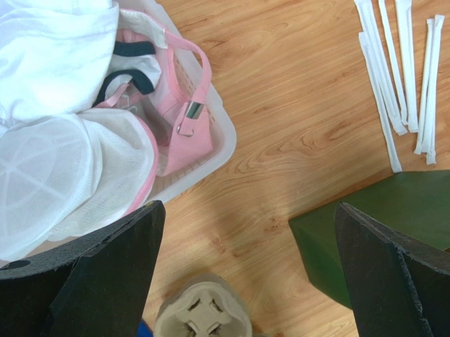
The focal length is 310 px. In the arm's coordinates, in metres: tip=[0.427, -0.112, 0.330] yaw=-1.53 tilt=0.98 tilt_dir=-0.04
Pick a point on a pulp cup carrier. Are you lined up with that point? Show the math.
Pulp cup carrier: at (203, 312)
Spot straight below the gripper: (224, 205)
Offset right in the image ≈ -0.027 m
Offset up in the image ≈ -0.144 m
Image right, in the arm's axes = (cos(yaw), sin(yaw)) = (cos(-1.53), sin(-1.53)) = (0.041, -0.999)
Image up, in the arm's axes = (-sin(yaw), cos(yaw)) = (0.999, 0.041)
Move = offset right × image right + offset up × image up = -0.027 × (0.041, -0.999) + (-0.144) × (0.999, 0.041) = (-0.145, 0.021) m
Goal = tip + move = (0.427, -0.112) + (-0.145, 0.021) = (0.282, -0.091) m
Distance to move = √((-0.145)² + 0.021²) = 0.147 m
Lined up (within 0.02 m)? 0.147 ≥ 0.02, so no
